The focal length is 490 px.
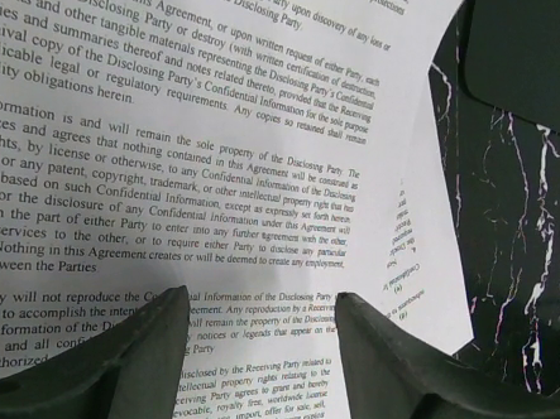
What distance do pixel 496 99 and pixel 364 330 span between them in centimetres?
16.8

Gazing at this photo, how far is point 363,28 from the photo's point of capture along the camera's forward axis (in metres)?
0.176

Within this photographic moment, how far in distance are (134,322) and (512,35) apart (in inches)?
8.61

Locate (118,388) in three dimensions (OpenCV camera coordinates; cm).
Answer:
(-2.8, 3.1, 8.3)

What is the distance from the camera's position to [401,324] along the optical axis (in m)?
0.211

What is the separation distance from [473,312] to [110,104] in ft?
0.651

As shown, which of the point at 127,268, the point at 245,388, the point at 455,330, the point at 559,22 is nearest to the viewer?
the point at 127,268

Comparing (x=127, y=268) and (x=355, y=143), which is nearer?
(x=127, y=268)

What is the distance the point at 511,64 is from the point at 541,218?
0.292ft

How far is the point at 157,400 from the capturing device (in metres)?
0.115

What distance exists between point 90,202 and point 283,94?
0.228ft

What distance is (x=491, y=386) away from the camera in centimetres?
8.0

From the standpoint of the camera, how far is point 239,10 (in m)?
0.148

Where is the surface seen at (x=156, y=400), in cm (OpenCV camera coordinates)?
(-2.9, 4.5, 11.3)

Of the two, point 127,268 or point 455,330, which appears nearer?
point 127,268

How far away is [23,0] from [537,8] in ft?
0.765

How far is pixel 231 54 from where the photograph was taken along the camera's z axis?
0.486 ft

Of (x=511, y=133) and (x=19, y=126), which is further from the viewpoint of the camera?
(x=511, y=133)

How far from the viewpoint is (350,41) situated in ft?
0.568

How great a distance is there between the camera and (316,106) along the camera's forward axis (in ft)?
0.555

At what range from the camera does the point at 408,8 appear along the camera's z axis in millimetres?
187

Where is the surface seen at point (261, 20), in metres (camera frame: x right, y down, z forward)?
(-0.006, -0.057, 0.152)

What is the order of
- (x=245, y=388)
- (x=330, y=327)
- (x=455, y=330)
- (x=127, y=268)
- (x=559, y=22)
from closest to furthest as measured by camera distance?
(x=127, y=268) → (x=245, y=388) → (x=330, y=327) → (x=455, y=330) → (x=559, y=22)
